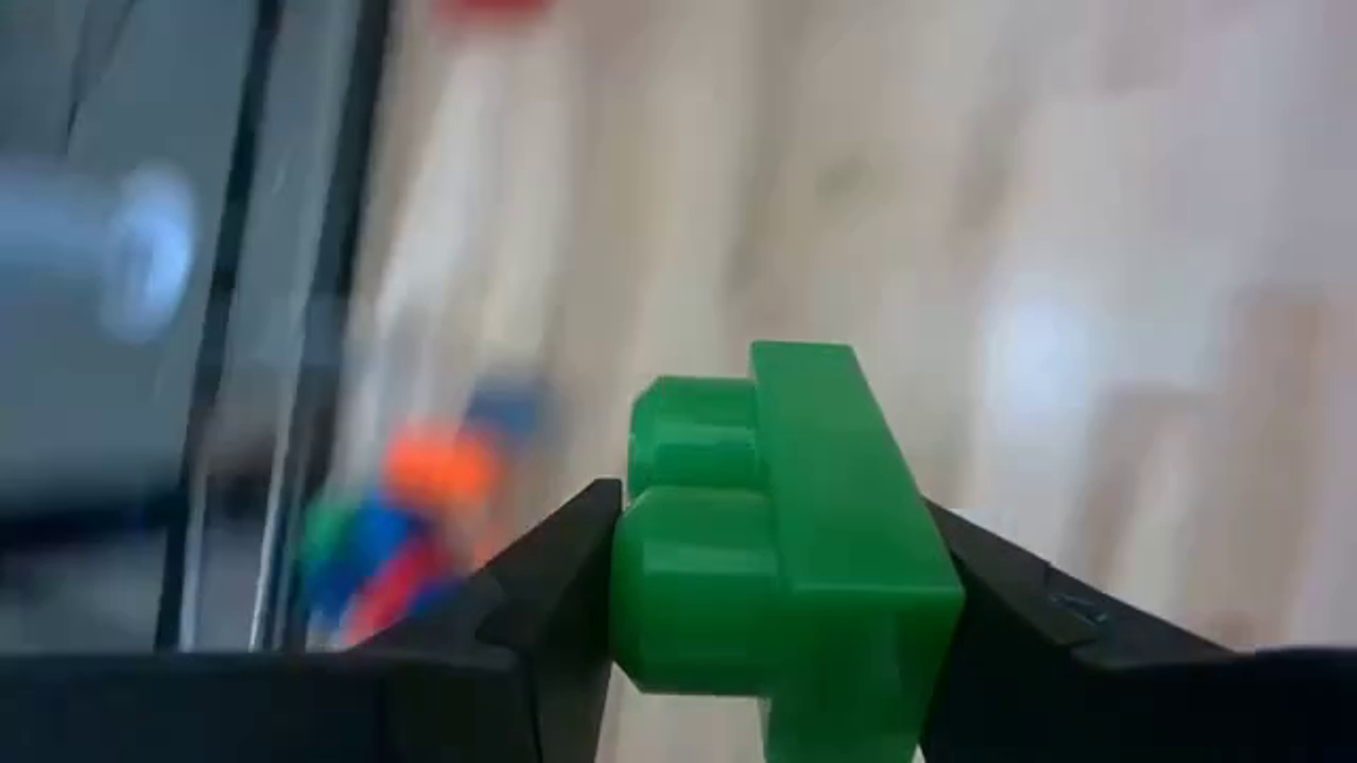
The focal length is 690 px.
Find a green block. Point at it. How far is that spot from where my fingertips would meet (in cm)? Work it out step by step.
Where the fingertips would meet: at (748, 508), depth ≈ 11.0 cm
Green block: at (785, 539), depth ≈ 7.5 cm
Ahead = object depth − fingertip depth = 7.5 − 11.0 = -3.5 cm
Right of the fingertips ≈ 0.1 cm
Down from the fingertips ≈ -0.3 cm
Distance = √(ahead² + right² + down²) = √((-3.5)² + 0.1² + (-0.3)²) = 3.5 cm
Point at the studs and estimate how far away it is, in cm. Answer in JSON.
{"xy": [690, 433], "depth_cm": 9.7}
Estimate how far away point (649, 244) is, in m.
0.370
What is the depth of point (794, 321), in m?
0.348
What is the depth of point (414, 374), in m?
0.408
